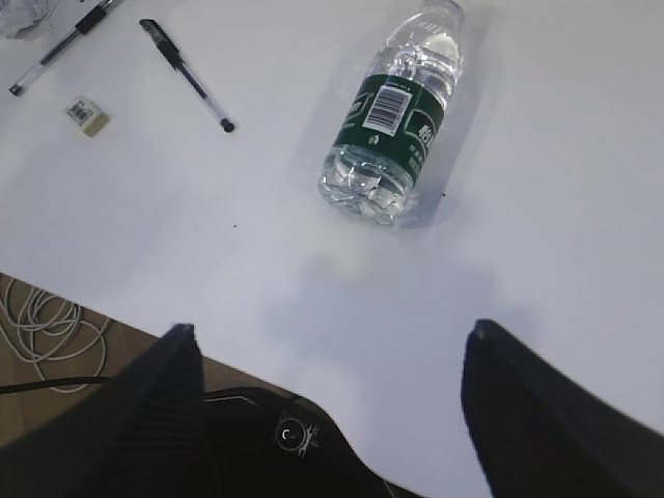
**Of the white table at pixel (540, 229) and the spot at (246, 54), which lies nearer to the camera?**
The white table at pixel (540, 229).

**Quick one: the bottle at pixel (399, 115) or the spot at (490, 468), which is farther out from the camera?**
The bottle at pixel (399, 115).

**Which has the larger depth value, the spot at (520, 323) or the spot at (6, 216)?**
The spot at (6, 216).

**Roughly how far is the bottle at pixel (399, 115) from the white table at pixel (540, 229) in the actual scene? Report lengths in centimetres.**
11.7 cm.

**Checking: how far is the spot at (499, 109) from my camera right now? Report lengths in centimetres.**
36.6 cm.

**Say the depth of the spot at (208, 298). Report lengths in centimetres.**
36.6 cm.

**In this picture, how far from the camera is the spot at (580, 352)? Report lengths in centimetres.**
30.2 cm.

